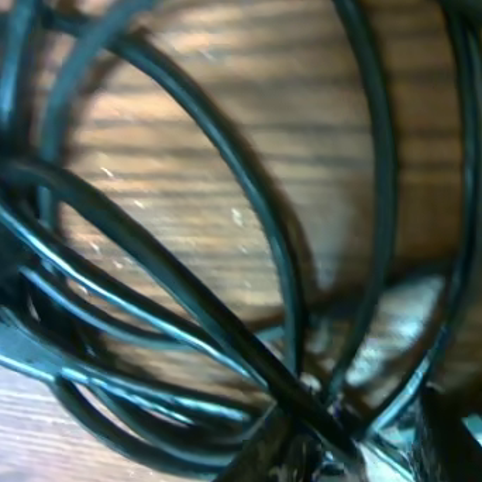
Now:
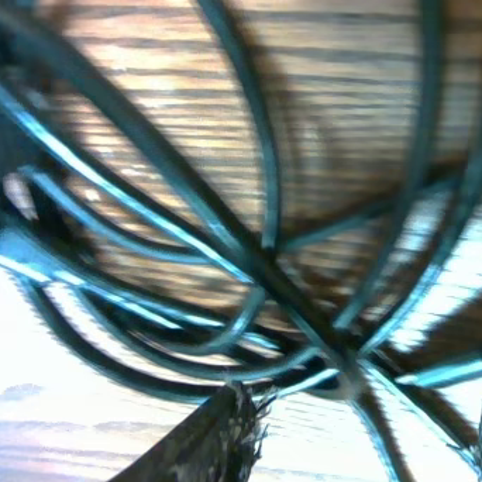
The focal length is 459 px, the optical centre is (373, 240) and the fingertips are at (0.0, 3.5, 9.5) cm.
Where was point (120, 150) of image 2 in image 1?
[106, 247]
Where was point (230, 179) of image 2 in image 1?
[216, 273]
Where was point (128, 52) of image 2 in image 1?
[119, 160]
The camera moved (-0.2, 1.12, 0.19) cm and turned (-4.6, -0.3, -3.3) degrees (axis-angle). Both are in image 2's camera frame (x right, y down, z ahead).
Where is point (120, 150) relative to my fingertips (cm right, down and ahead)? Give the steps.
In image 1: (106, 247)
Lens distortion: small
Corrected for the turn = (106, 247) rotated by (4.6, 0.3, 3.3) degrees = (109, 195)
Parallax in y = 195 − 150 = 45 px
Pixels from centre = 195 − 240 = -45 px
Depth = (focal length × move down − pixels from centre × move ahead) / parallax = (459 × 1.12 − (-45) × 0.19) / 45 = (514.08 − (-8.55)) / 45 = 522.63 / 45 = 11.6 cm
Right of the camera = (x − centre x) × depth / focal length = (120 − 373) × 11.6 / 459 = -6.4 cm
Down from the camera = (y − centre y) × depth / focal length = (150 − 240) × 11.6 / 459 = -2.3 cm
From the fingertips = (right, down, depth) − fingertips = (-6.4, -2.3, 11.6) − (0.0, 3.5, 9.5) = (-6.4, -5.8, 2.1) cm
Would the fingertips close on that exact spot? no
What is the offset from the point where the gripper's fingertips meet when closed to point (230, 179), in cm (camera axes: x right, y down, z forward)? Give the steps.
In image 1: (216, 273)
Lens distortion: small
Corrected for the turn = (216, 273) rotated by (4.6, 0.3, 3.3) degrees = (218, 227)
Parallax in y = 227 − 179 = 48 px
Pixels from centre = 227 − 240 = -13 px
Depth = (focal length × move down − pixels from centre × move ahead) / parallax = (459 × 1.12 − (-13) × 0.19) / 48 = (514.08 − (-2.47)) / 48 = 516.55 / 48 = 10.8 cm
Right of the camera = (x − centre x) × depth / focal length = (230 − 373) × 10.8 / 459 = -3.4 cm
Down from the camera = (y − centre y) × depth / focal length = (179 − 240) × 10.8 / 459 = -1.4 cm
From the fingertips = (right, down, depth) − fingertips = (-3.4, -1.4, 10.8) − (0.0, 3.5, 9.5) = (-3.4, -4.9, 1.3) cm
Would the fingertips close on that exact spot? no
